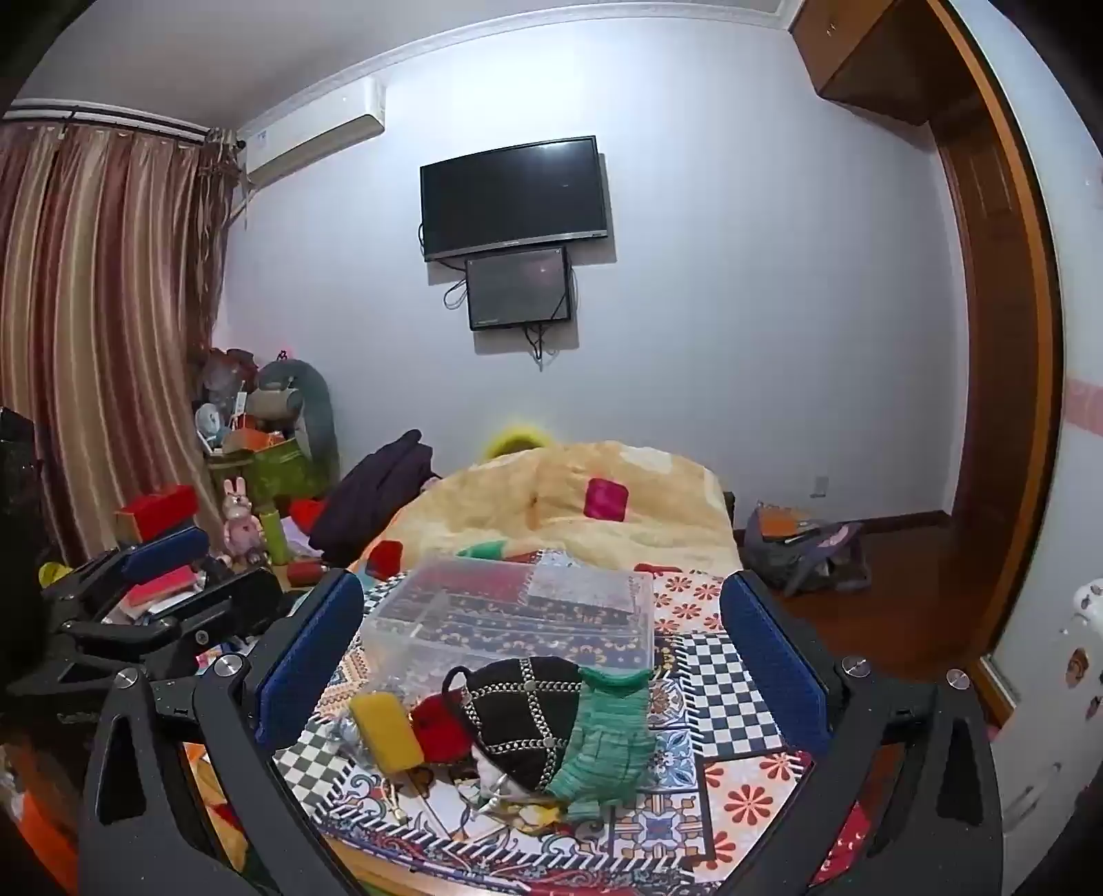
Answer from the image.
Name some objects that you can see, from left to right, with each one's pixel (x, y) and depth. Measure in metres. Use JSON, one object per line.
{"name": "pink bunny toy", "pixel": [243, 539], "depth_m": 1.012}
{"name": "red cloth", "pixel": [304, 513], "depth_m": 1.179}
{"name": "white air conditioner", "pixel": [351, 114], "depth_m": 1.293}
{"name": "dark purple jacket", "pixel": [364, 502], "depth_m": 0.948}
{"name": "yellow sponge", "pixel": [383, 724], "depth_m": 0.244}
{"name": "red cloth", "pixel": [384, 561], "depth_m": 0.778}
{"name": "red cloth", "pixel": [442, 739], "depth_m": 0.254}
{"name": "clear plastic box", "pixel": [447, 613], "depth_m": 0.470}
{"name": "wall-mounted television", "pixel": [533, 194], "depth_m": 1.352}
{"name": "beige blanket", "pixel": [606, 504], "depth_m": 0.818}
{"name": "green ruffled fabric", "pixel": [611, 744], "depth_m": 0.222}

